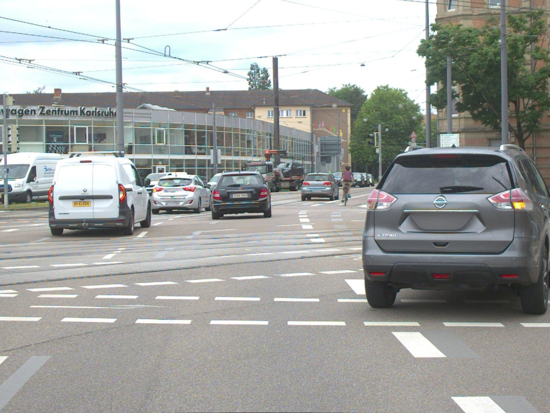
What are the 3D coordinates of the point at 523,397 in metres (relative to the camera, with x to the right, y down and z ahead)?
(1.66, 1.27, 7.89)

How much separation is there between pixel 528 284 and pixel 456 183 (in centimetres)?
259

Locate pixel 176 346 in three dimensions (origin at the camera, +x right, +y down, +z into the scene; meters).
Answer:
(-0.82, 1.16, 9.83)

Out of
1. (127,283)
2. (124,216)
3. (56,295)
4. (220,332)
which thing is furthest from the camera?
(124,216)

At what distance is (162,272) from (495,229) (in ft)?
20.3

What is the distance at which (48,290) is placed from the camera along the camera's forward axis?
13.4m

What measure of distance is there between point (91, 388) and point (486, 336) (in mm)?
4074

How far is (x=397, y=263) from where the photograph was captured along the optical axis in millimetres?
11120

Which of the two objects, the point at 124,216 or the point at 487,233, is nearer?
the point at 487,233

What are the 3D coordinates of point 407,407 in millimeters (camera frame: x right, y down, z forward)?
(847, 1273, 7531)

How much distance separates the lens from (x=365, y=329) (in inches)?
430

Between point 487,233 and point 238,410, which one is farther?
point 487,233

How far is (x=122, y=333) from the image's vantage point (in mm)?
10474

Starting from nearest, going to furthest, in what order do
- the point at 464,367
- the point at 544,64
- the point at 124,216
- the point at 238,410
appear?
1. the point at 238,410
2. the point at 464,367
3. the point at 124,216
4. the point at 544,64

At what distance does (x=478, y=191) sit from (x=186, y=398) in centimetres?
436

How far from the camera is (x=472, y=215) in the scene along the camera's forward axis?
10.9 metres

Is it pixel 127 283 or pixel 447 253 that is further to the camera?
pixel 127 283

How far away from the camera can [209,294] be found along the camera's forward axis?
13.5 metres

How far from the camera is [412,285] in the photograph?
11.2m

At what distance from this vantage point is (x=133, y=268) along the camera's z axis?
16.2 m

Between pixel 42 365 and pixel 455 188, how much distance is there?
14.1 feet

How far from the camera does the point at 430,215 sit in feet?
36.2

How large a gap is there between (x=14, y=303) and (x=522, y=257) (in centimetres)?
527
